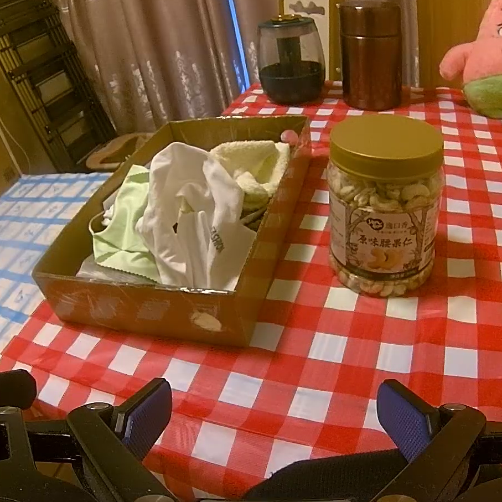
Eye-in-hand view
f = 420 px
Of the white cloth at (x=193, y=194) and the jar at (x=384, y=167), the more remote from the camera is the white cloth.
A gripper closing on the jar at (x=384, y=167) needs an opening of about 9.1 cm.
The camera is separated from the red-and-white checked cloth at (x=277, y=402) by 29.9 cm.
